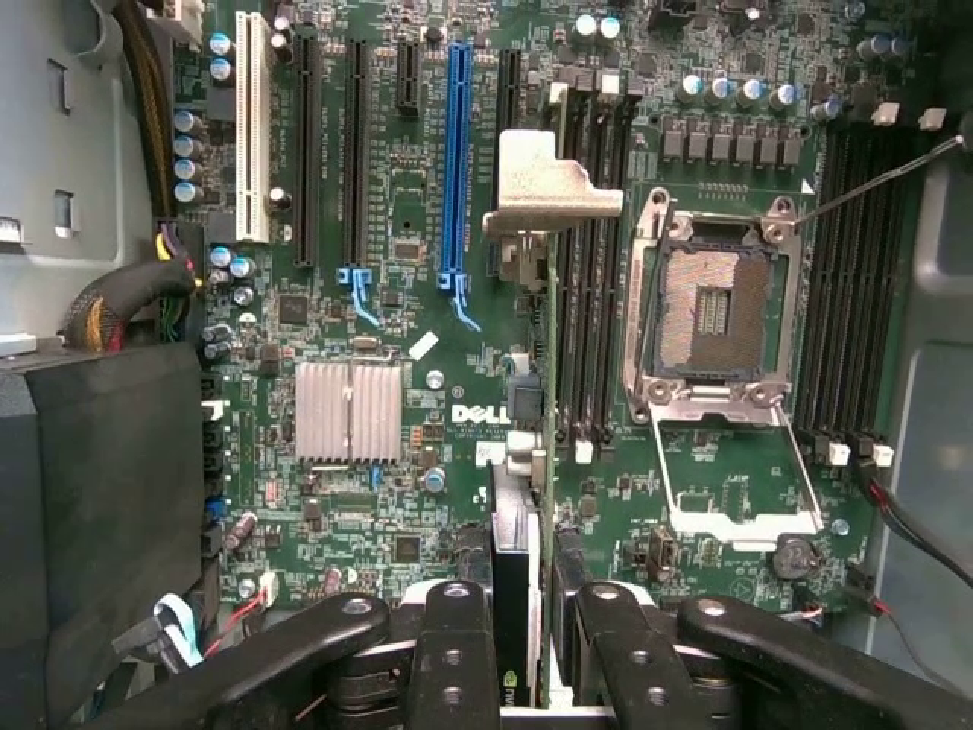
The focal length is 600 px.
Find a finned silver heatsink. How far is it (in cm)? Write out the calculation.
Pixel: (350, 402)
Edge pixels: (297, 412), (400, 412)
Size in the image = 400 − 297 = 103 px
Actual size ≈ 4.4 cm
Depth = focal length × actual size ÷ size in the image = 600 × 4.4 ÷ 103 = 25.6 cm
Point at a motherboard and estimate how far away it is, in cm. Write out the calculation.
Pixel: (666, 356)
Edge pixels: (207, 305), (902, 305)
Size in the image = 902 − 207 = 695 px
Actual size ≈ 30.8 cm
Depth = focal length × actual size ÷ size in the image = 600 × 30.8 ÷ 695 = 26.6 cm
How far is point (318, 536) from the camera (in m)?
0.27
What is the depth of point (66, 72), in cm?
18.8
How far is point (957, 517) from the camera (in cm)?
24.3
